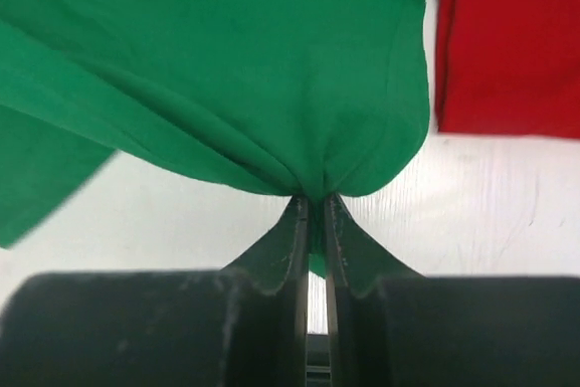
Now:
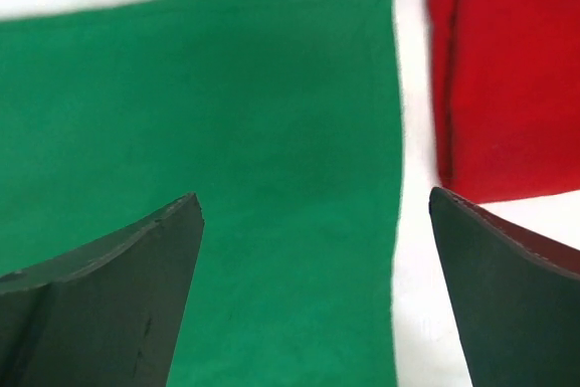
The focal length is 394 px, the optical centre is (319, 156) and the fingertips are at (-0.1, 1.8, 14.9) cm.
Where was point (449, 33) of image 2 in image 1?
[451, 6]
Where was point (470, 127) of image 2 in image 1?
[460, 70]
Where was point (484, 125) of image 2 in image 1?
[469, 70]
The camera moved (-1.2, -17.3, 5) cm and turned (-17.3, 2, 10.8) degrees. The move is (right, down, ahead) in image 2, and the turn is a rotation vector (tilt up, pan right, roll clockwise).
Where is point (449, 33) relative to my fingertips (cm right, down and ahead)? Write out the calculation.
Match in image 1: (451, 6)
Lens distortion: small
Without the rotation = (451, 6) rotated by (17.3, -2, -10.8) degrees = (412, -177)
Parallax in y = -177 - 33 = -210 px
Pixels from centre = -177 - 156 = -333 px
Depth = (focal length * move down - pixels from centre * move ahead) / parallax = (394 * (-17.3) - (-333) * 5) / (-210) = (-6816.2 - (-1665)) / (-210) = -5151.2 / (-210) = 24.5 cm
Right of the camera = (x - centre x) * depth / focal length = (449 - 319) * 24.5 / 394 = 8.1 cm
Down from the camera = (y - centre y) * depth / focal length = (33 - 156) * 24.5 / 394 = -7.6 cm
From the fingertips = (right, down, depth) - fingertips = (8.1, -7.6, 24.5) - (-0.1, 1.8, 14.9) = (8.2, -9.4, 9.6) cm
Is that point where the fingertips would close? no
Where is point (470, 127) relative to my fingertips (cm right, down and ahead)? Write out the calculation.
Match in image 1: (460, 70)
Lens distortion: small
Without the rotation = (460, 70) rotated by (17.3, -2, -10.8) degrees = (429, -94)
Parallax in y = -94 - 127 = -221 px
Pixels from centre = -94 - 156 = -250 px
Depth = (focal length * move down - pixels from centre * move ahead) / parallax = (394 * (-17.3) - (-250) * 5) / (-221) = (-6816.2 - (-1250)) / (-221) = -5566.2 / (-221) = 25.2 cm
Right of the camera = (x - centre x) * depth / focal length = (470 - 319) * 25.2 / 394 = 9.7 cm
Down from the camera = (y - centre y) * depth / focal length = (127 - 156) * 25.2 / 394 = -1.9 cm
From the fingertips = (right, down, depth) - fingertips = (9.7, -1.9, 25.2) - (-0.1, 1.8, 14.9) = (9.8, -3.7, 10.3) cm
Is that point where the fingertips would close? no
